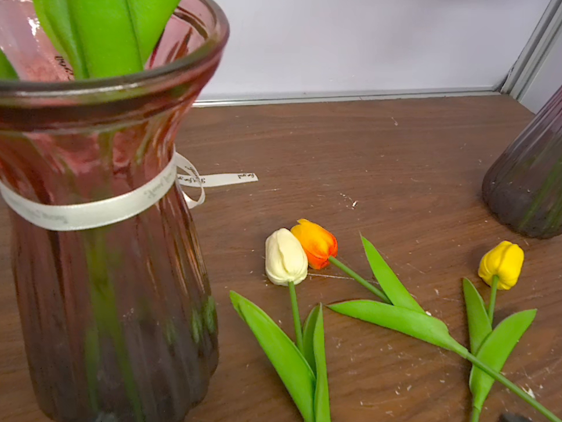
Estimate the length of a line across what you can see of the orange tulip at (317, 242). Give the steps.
Actual span ≈ 4.0 cm
Edges: (304, 219), (328, 261)
Span in the image = √((328 − 304)² + (261 − 219)²) = 48 px
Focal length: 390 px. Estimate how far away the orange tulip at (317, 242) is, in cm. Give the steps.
Depth = focal length × actual span ÷ span in the image = 390 × 4.0 ÷ 48 = 32.5 cm
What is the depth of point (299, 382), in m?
0.258
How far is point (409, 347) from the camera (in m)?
0.311
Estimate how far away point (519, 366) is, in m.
0.320
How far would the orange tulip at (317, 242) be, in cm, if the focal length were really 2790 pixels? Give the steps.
Depth = focal length × actual span ÷ span in the image = 2790 × 4.0 ÷ 48 = 232.5 cm
